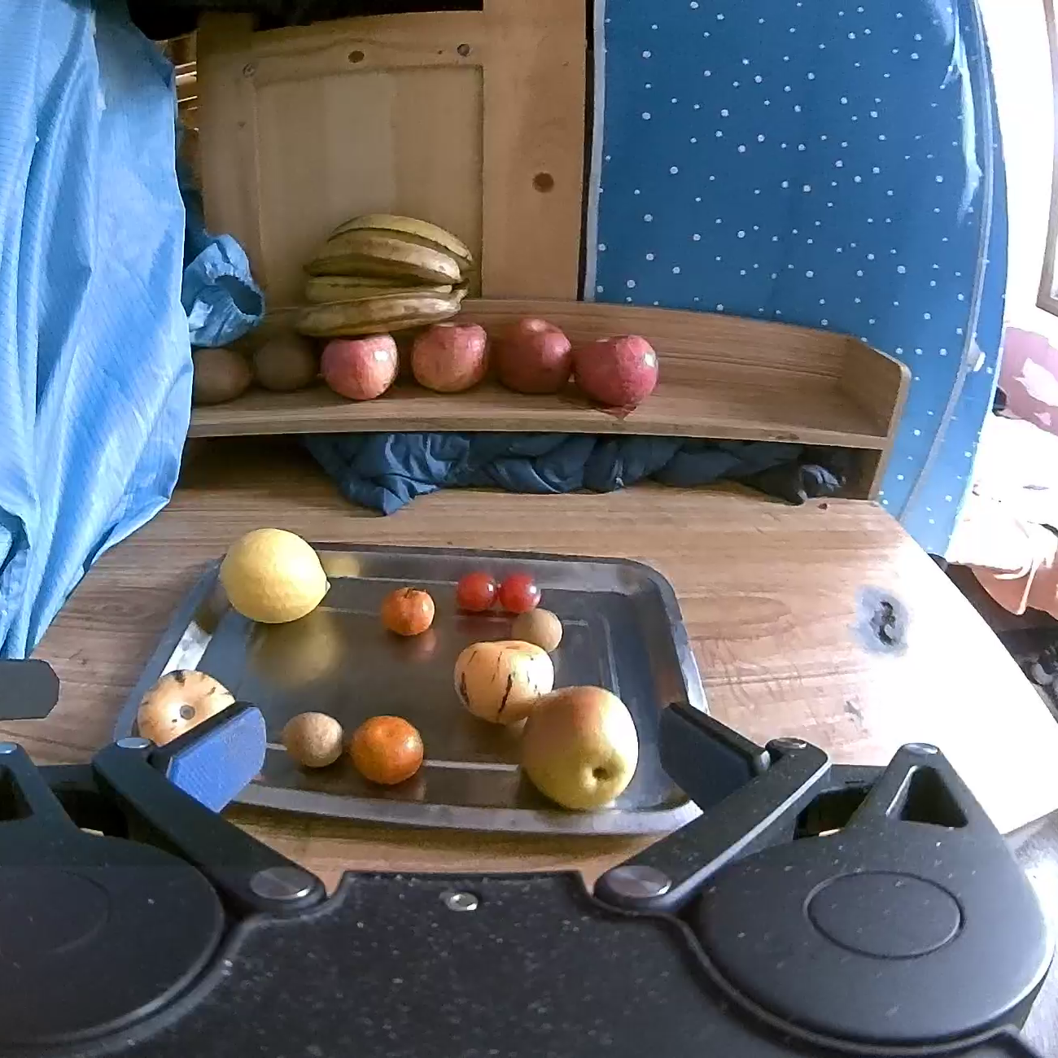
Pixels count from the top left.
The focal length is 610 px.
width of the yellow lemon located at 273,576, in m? 0.061 m.
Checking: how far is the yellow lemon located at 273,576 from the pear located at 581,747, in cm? 19.6 cm.
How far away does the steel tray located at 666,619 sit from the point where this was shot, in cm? 35.4 cm.
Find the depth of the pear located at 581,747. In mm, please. 236 mm.
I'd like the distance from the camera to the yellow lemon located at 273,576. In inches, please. 13.2 in.
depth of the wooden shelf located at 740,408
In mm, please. 498 mm.
